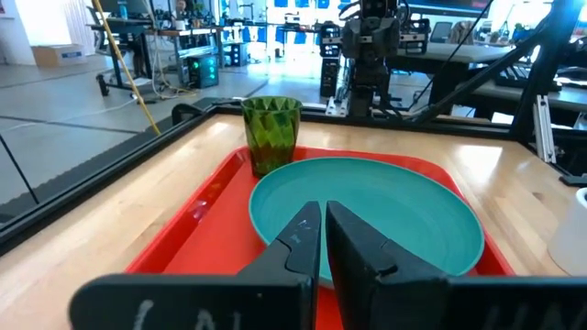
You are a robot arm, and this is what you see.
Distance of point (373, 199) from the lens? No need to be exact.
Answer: 39 centimetres.
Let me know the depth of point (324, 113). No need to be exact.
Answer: 74 centimetres.
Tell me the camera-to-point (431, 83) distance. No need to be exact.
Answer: 91 centimetres.
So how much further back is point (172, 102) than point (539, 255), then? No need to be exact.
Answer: 310 centimetres.
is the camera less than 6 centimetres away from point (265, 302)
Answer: Yes.
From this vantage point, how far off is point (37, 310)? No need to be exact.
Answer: 24 centimetres.
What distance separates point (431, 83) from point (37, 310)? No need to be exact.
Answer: 99 centimetres.
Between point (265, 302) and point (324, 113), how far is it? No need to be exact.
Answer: 73 centimetres.
